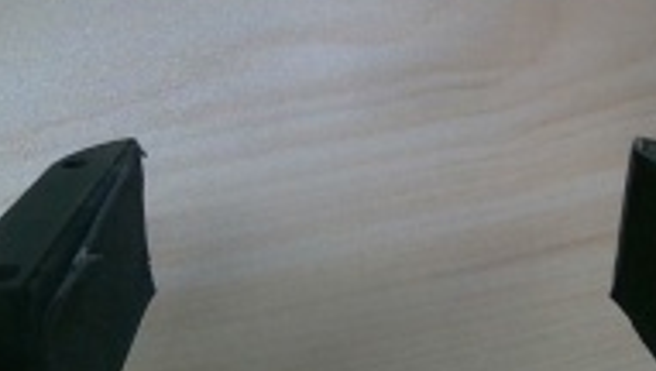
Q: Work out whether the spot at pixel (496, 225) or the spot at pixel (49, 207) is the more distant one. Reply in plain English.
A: In terms of distance to the camera, between the spot at pixel (496, 225) and the spot at pixel (49, 207) the larger belongs to the spot at pixel (496, 225).
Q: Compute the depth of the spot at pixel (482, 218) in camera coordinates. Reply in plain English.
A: The spot at pixel (482, 218) lies at roughly 16.2 cm from the camera.
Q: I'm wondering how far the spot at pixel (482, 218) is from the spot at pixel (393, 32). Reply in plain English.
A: From the spot at pixel (393, 32) to the spot at pixel (482, 218) it is 4.4 cm.
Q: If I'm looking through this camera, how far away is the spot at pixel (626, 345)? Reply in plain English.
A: The distance between the camera and the spot at pixel (626, 345) comes out to 17.0 cm.
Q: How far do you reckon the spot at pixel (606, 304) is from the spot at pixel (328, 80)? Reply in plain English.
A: The estimated distance from the spot at pixel (328, 80) to the spot at pixel (606, 304) is 8.0 cm.
